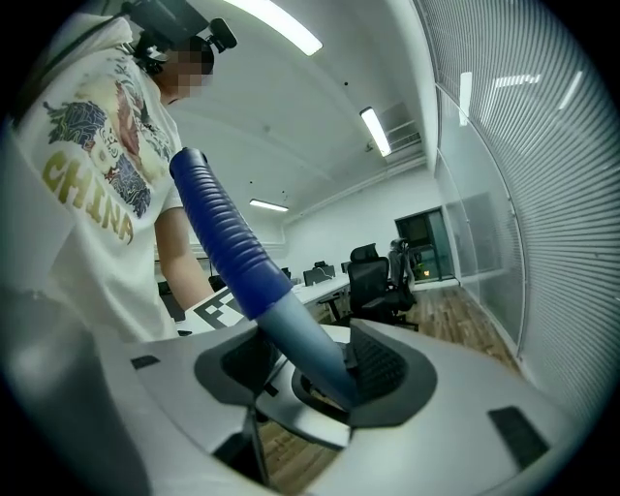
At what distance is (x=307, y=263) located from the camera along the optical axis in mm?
5047

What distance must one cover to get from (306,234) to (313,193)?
1423 mm

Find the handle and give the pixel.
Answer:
(295, 339)

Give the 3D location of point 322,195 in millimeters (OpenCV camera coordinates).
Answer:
(262, -1665, 4459)

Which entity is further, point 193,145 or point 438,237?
point 438,237

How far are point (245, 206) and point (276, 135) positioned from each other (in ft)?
9.019

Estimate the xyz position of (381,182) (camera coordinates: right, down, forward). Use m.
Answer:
(1.775, -1.720, 3.467)

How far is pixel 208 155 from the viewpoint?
2.277 metres

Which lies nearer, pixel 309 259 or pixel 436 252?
pixel 436 252

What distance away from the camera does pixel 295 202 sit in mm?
5070

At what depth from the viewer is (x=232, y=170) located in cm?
288.8

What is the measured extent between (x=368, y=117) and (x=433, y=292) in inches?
137.23

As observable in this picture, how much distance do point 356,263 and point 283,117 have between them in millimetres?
2712

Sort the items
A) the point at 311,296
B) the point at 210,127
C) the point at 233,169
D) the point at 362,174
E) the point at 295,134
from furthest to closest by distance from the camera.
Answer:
the point at 362,174, the point at 233,169, the point at 295,134, the point at 210,127, the point at 311,296

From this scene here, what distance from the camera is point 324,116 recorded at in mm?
2162

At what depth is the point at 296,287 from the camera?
2.241 metres

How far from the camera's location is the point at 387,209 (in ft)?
11.325

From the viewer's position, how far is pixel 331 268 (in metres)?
2.821
